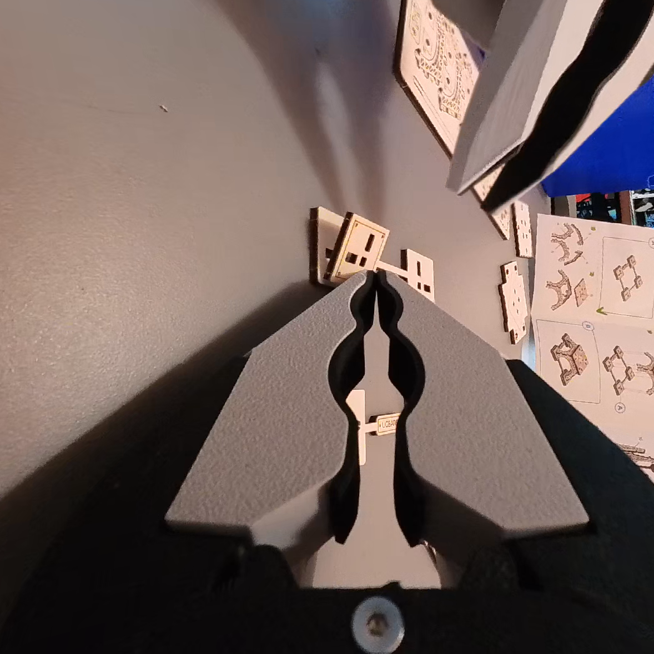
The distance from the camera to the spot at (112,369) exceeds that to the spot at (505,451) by 0.025 m.
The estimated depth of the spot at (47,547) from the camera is 0.087 m.
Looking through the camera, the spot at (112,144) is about 0.100 m away.
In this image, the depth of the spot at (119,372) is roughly 0.098 m.
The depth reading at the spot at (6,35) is 0.086 m.
